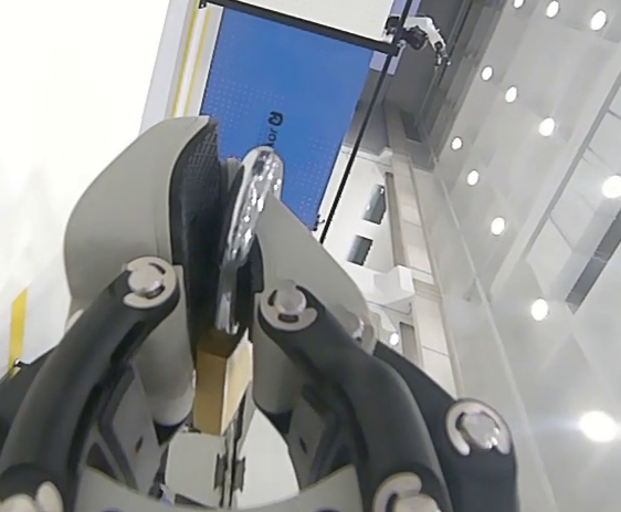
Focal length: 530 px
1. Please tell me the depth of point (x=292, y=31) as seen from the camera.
~2.82 m
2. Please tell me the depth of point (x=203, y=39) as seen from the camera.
~2.90 m
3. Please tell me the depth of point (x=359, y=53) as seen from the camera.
~2.86 m
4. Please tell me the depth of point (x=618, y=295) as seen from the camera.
~5.18 m
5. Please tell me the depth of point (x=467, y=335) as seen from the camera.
~6.82 m
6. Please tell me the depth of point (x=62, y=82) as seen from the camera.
~0.36 m
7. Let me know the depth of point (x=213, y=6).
~2.80 m
